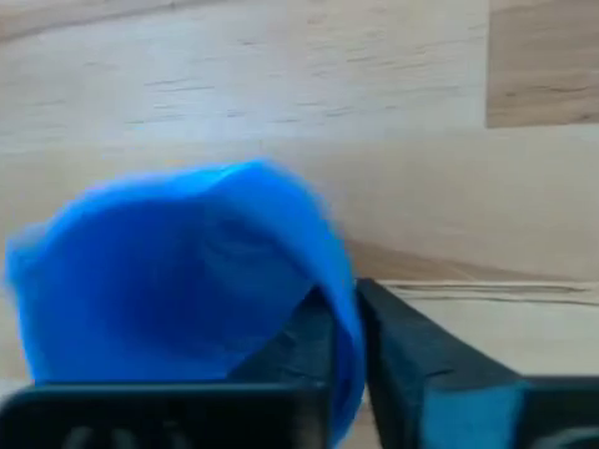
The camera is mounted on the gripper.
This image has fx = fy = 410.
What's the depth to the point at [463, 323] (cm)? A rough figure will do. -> Approximately 12 centimetres.
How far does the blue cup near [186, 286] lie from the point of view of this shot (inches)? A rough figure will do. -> About 5 inches.
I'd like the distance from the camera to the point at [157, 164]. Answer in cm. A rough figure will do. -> That's 13 centimetres.
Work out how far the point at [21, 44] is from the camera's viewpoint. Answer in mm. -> The point at [21, 44] sits about 127 millimetres away.
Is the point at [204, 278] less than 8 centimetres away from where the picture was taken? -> No
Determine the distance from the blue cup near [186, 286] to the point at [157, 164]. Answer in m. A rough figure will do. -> roughly 0.04 metres
